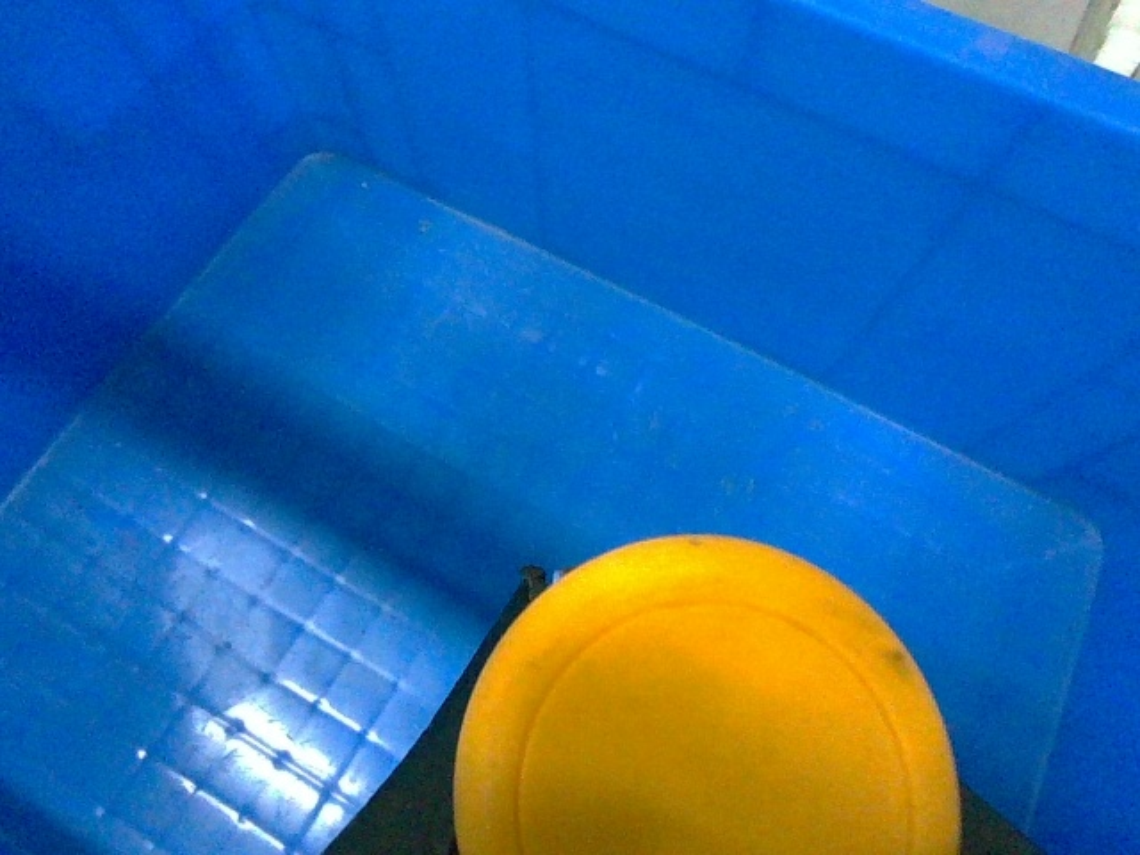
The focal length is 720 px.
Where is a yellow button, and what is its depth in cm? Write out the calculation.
Pixel: (699, 695)
Edge pixels: (472, 695), (930, 695)
Size in pixels = 930 − 472 = 458 px
Real size ≈ 4.1 cm
Depth = focal length × real size ÷ size in pixels = 720 × 4.1 ÷ 458 = 6.4 cm
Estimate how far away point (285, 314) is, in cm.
31.9
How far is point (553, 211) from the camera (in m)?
0.296
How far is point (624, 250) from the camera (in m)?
0.294
